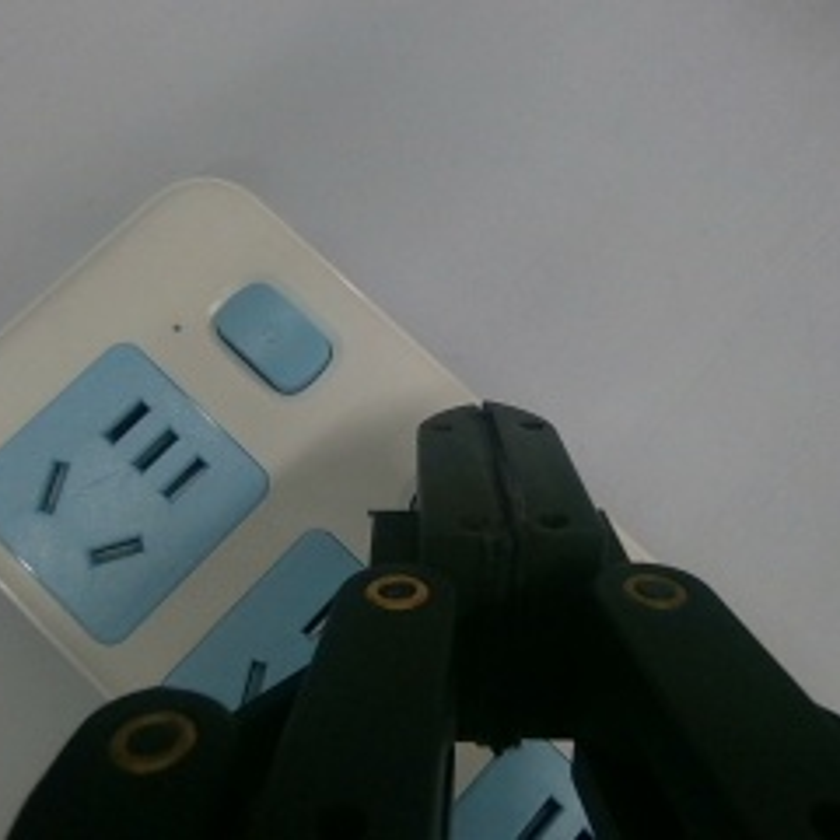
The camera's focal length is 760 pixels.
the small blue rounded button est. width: 1.2 cm
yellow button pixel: not visible
